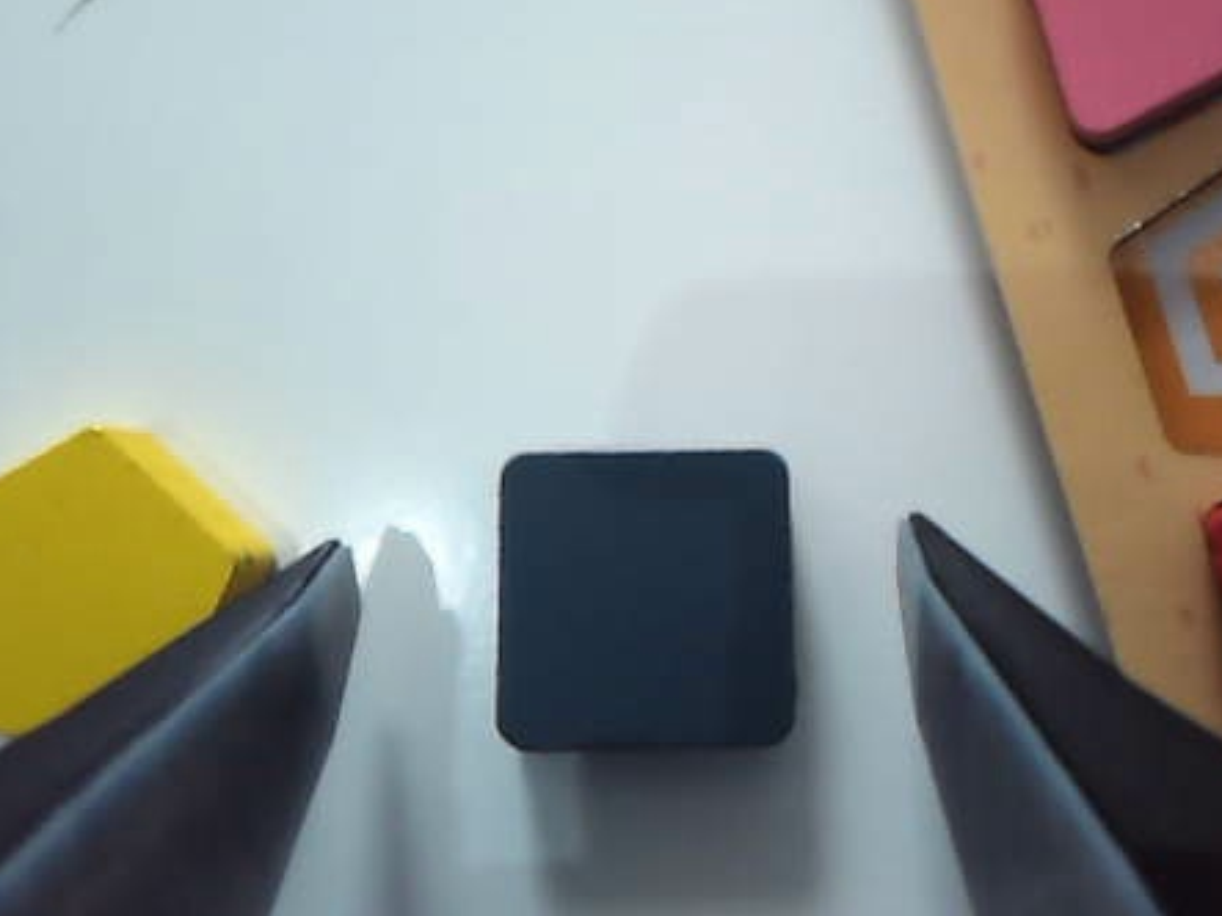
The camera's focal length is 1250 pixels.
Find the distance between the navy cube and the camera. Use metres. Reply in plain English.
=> Looks like 0.134 m.
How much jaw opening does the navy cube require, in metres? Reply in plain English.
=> Maybe 0.032 m.
